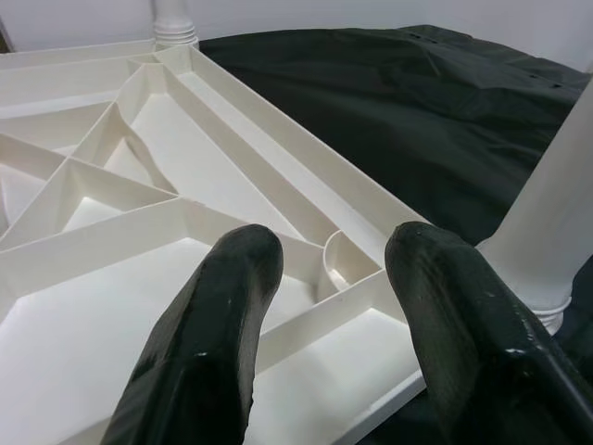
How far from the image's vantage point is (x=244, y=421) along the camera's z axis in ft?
0.221

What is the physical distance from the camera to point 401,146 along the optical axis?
350 mm

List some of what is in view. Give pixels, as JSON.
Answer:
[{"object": "ribbed underside", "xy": [139, 232]}]

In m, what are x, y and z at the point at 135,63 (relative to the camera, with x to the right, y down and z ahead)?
(-0.164, -0.158, 0.378)

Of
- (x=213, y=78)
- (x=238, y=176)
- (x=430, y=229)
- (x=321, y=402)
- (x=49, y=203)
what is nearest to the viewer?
(x=430, y=229)

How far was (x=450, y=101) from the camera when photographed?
16.51 inches

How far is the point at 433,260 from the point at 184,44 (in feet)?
1.448

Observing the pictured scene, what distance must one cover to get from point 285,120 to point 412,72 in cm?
25.3

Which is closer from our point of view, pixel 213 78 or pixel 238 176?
pixel 238 176

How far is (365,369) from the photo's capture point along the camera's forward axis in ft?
0.544

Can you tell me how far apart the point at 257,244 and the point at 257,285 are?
1.3 cm

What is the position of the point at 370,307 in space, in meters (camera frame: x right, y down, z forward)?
(0.035, 0.042, 0.189)

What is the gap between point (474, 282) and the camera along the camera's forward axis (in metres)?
0.065

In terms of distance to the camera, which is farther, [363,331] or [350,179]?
[350,179]

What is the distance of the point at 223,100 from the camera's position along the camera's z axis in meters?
0.378

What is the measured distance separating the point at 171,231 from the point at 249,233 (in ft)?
0.467

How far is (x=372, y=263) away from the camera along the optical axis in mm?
189

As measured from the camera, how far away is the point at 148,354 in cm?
6.2
